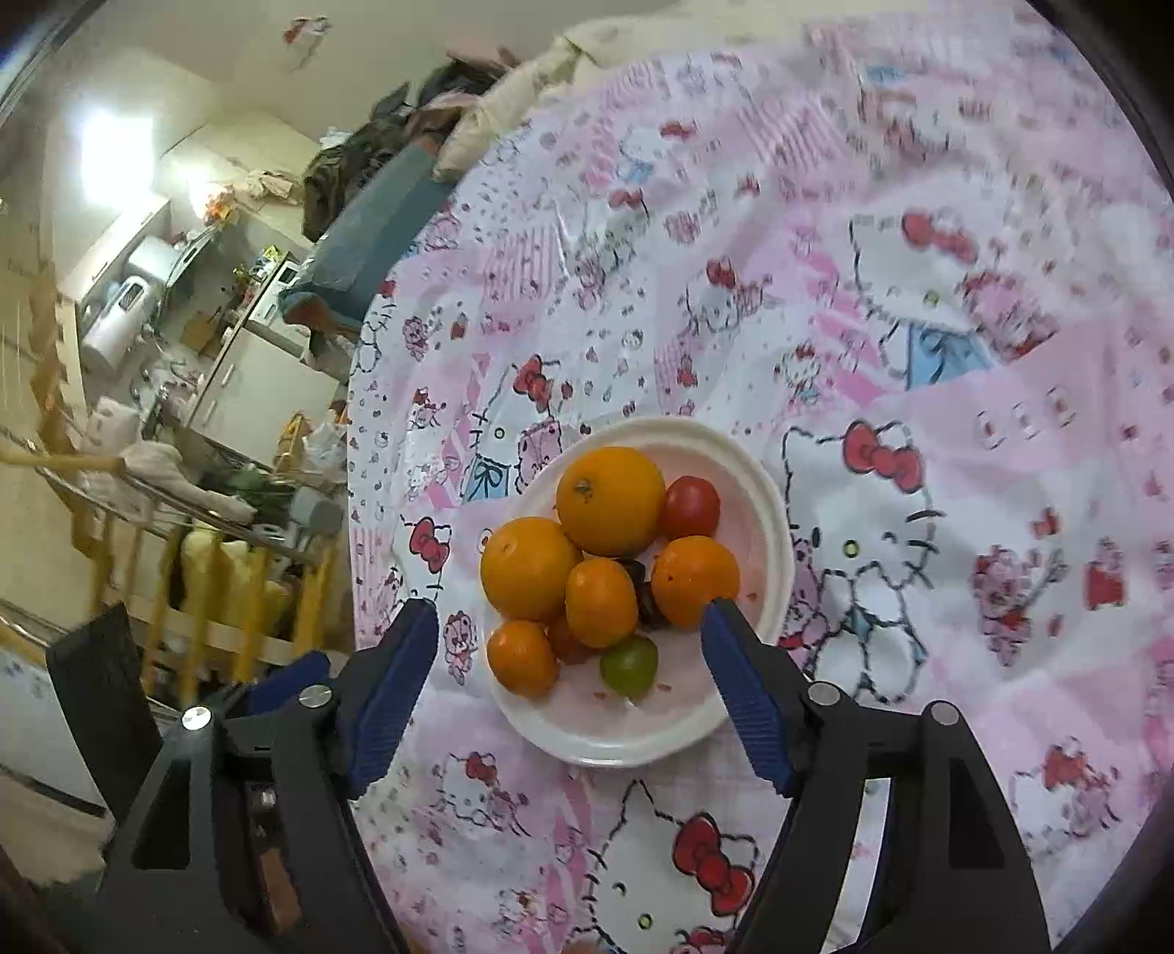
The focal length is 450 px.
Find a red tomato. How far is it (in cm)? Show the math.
Position in the image: (690, 501)
Endpoints: (663, 507), (720, 507)
Span in the image = 720 - 663 = 57 px
Physical span ≈ 3.0 cm
Distance = focal length * physical span / span in the image = 450 * 3.0 / 57 = 23.7 cm
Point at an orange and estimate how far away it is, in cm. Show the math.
Position in the image: (695, 571)
Endpoints: (657, 605), (727, 550)
Span in the image = sqrt((727 - 657)^2 + (605 - 550)^2) = 89 px
Physical span ≈ 4.1 cm
Distance = focal length * physical span / span in the image = 450 * 4.1 / 89 = 20.7 cm
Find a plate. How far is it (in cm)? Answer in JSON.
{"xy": [580, 723], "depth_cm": 22.0}
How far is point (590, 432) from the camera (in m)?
0.306
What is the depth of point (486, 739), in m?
0.263
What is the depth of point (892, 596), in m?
0.152
